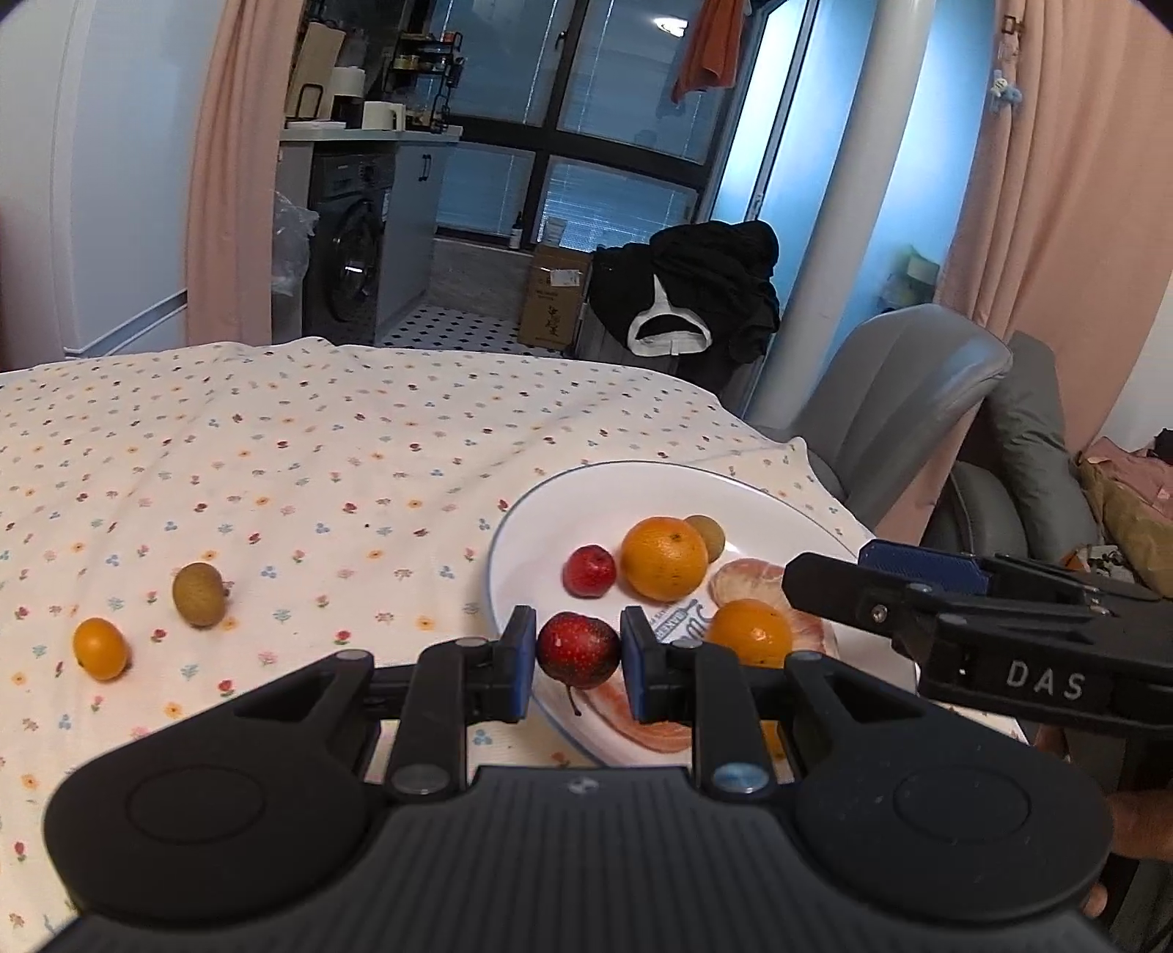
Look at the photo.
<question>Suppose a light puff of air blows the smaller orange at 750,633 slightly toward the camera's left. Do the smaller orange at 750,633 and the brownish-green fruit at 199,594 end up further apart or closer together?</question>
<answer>closer together</answer>
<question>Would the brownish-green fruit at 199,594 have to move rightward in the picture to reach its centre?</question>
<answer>yes</answer>
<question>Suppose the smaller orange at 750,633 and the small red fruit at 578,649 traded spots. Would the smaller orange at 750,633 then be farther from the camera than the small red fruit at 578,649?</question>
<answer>no</answer>
